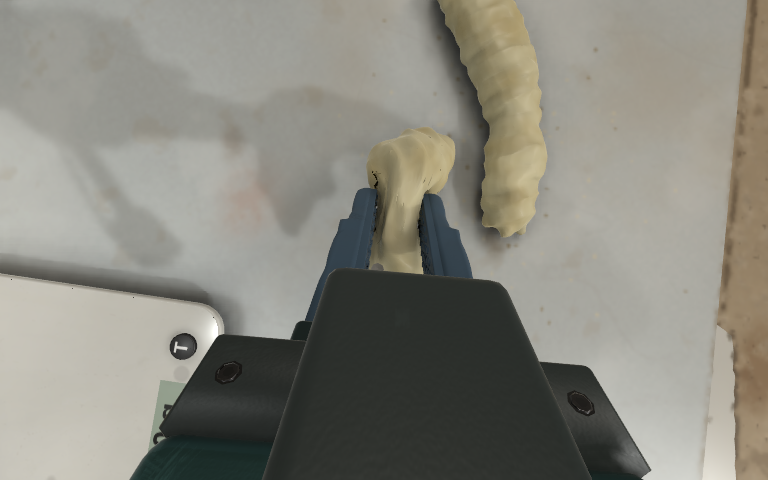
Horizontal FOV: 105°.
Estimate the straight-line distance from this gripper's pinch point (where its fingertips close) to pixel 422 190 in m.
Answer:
0.025

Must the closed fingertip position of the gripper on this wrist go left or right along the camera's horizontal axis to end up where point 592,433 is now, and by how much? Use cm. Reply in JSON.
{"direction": "right", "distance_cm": 2.9}

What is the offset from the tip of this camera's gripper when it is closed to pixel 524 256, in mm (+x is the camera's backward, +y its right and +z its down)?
(-62, 101, 33)

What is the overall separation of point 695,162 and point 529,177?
150mm

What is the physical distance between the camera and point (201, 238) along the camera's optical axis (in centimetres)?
22.8

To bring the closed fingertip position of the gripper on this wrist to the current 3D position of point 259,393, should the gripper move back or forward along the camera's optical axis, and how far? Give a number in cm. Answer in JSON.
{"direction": "back", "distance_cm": 11.4}

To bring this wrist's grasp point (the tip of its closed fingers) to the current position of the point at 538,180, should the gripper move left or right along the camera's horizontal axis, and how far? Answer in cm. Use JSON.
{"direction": "right", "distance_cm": 10.2}

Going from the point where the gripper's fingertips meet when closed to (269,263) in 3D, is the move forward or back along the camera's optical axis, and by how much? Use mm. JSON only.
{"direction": "forward", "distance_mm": 60}

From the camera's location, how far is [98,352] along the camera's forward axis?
0.206 meters

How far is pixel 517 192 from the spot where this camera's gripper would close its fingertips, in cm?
9.1

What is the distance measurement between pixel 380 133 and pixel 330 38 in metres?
0.086

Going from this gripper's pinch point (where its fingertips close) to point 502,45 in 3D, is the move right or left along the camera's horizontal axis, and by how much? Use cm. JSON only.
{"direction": "right", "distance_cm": 7.3}

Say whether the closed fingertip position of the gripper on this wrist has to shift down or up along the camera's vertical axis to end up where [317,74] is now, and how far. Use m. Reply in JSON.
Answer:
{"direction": "up", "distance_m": 0.110}

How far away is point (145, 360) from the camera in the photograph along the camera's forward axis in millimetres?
206

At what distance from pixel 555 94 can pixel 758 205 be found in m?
0.183

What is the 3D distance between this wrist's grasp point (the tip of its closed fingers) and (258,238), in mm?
122

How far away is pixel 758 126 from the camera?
0.777ft

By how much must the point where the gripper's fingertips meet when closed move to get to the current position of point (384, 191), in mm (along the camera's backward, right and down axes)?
(14, -8, -5)

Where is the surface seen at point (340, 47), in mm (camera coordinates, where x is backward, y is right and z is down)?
(-234, -34, -152)

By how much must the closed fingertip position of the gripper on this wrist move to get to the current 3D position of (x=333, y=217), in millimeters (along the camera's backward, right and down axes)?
(-62, -47, 3)
